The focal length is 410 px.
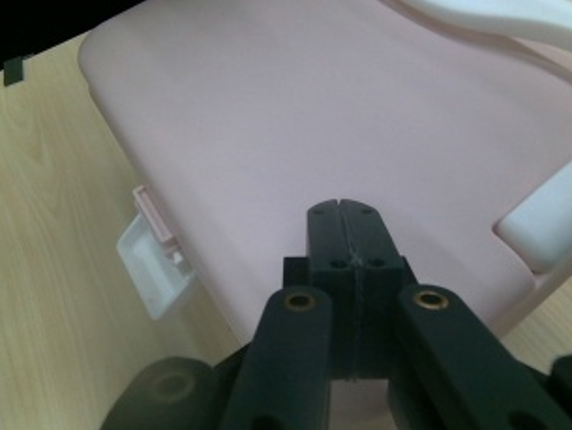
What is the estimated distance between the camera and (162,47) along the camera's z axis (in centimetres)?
18.6

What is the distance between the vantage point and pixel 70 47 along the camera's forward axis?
46.3 centimetres

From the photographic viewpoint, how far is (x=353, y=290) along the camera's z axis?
0.254 feet

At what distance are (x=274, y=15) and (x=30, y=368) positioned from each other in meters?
0.265

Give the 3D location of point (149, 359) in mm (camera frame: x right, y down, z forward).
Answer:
(-87, 92, 264)

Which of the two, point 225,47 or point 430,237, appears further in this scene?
point 225,47

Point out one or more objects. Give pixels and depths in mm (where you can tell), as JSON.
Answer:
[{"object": "latch", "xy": [152, 256]}, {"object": "lid", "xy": [329, 100], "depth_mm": 156}]

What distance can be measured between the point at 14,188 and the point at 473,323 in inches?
15.77

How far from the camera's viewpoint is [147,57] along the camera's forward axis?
0.604 ft

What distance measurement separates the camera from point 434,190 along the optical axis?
11.5 cm

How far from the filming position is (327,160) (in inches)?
5.27

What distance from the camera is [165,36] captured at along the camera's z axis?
19.0cm

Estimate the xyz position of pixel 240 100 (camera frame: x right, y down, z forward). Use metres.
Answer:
(-0.018, -0.046, 0.163)

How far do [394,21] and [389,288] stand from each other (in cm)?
14.1

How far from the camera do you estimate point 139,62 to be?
0.183 meters

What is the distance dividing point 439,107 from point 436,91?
0.011m

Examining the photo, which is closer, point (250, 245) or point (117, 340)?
point (250, 245)

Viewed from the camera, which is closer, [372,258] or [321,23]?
[372,258]
